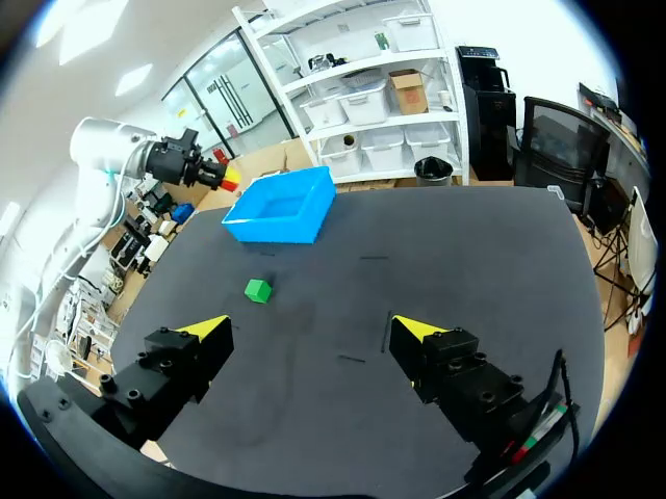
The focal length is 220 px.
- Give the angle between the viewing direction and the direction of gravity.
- 45 deg
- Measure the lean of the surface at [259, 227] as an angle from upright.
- 3 deg
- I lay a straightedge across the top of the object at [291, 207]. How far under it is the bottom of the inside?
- 70mm
